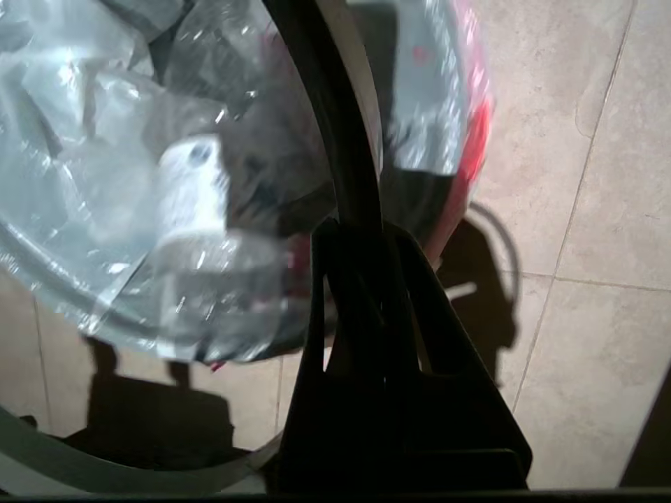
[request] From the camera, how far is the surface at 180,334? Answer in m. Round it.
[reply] 0.22 m
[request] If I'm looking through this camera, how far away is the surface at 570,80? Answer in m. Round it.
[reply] 0.44 m
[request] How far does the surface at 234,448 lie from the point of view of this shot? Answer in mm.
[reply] 612 mm
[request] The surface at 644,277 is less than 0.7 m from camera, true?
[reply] Yes
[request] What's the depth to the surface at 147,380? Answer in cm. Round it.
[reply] 58 cm
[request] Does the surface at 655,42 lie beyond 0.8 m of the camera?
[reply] No
